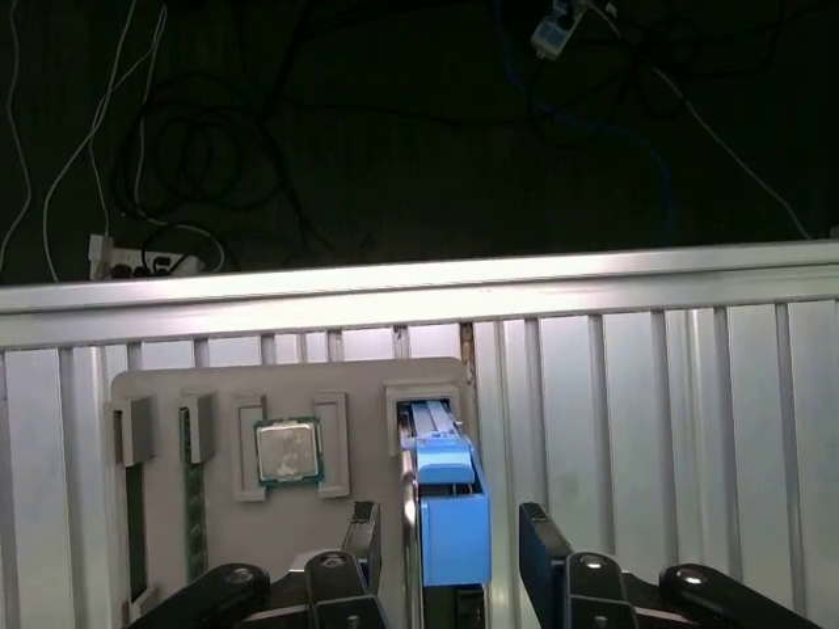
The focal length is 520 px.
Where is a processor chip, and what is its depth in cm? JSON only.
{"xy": [286, 442], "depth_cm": 28.9}
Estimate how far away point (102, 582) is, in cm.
30.4
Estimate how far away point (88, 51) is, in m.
1.128
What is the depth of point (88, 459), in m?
0.304
